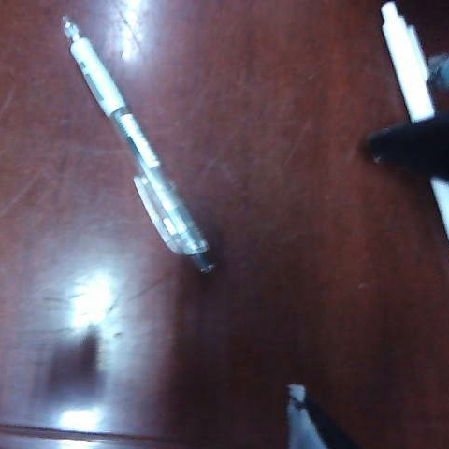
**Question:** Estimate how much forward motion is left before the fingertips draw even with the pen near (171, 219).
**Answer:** about 10.9 centimeters

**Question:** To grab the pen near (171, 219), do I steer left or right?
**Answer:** right

